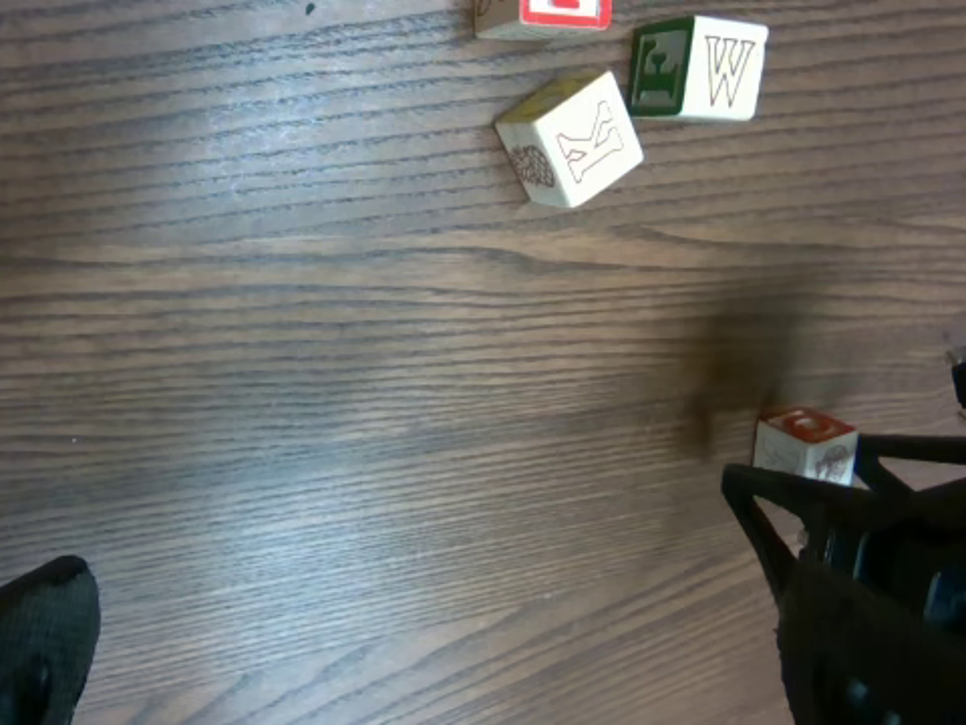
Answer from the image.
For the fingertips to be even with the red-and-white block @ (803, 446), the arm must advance 0.167 m.
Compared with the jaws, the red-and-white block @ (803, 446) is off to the right.
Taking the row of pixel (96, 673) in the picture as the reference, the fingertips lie above it.
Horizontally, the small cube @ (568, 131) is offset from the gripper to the right.
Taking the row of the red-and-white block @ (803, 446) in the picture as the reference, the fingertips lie below it.
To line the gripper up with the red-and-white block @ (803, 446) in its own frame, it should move 0.163 m to the right and 0.084 m down.
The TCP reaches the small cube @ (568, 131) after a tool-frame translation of 0.042 m to the right, 0.049 m up and 0.134 m forward.
